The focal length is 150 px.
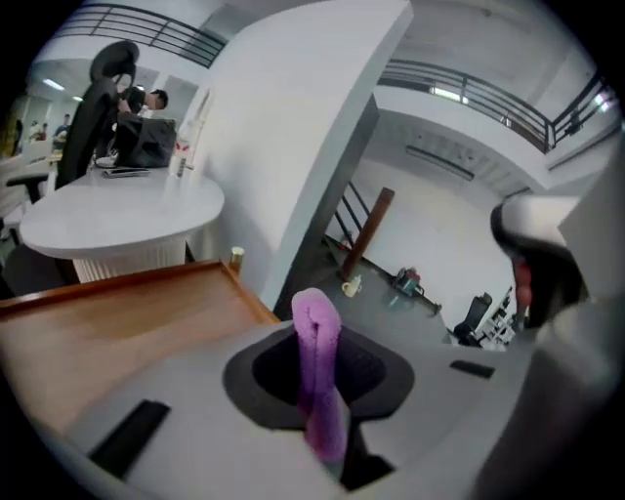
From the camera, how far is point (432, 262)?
2288 millimetres

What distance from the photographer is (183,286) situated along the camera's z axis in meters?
0.182

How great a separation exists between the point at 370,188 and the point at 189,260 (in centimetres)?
302.8

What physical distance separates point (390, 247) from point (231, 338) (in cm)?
296.8

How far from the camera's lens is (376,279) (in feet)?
7.797

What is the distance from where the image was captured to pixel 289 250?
1.588 ft

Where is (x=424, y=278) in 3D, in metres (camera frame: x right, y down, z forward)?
(2.103, 0.572, 2.375)

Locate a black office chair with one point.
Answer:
[92,117]

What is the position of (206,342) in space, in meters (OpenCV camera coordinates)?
(-0.131, 0.115, 0.139)

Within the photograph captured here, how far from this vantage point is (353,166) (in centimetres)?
49.1

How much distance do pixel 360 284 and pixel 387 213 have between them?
1558 mm

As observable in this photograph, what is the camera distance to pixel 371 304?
5.291ft

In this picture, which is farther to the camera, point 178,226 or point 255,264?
point 255,264

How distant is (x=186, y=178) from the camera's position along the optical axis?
44.6cm

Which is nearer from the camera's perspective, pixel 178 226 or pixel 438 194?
pixel 178 226

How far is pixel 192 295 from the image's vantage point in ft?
0.592

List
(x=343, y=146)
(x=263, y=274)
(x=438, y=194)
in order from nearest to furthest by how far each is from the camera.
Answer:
1. (x=343, y=146)
2. (x=263, y=274)
3. (x=438, y=194)

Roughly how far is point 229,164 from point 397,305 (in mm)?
2348
